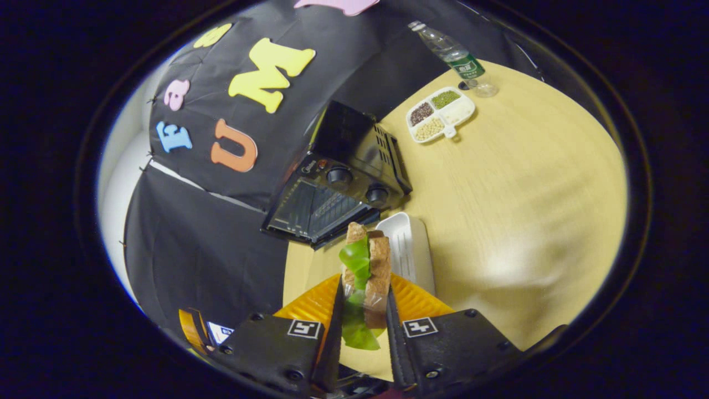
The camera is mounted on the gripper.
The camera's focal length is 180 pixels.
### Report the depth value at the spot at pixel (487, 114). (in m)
0.212

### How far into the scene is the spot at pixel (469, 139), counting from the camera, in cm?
24.0

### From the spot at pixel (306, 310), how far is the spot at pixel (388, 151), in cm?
34.5

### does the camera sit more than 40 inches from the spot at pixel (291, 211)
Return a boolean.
false

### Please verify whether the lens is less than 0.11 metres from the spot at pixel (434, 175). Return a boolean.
false

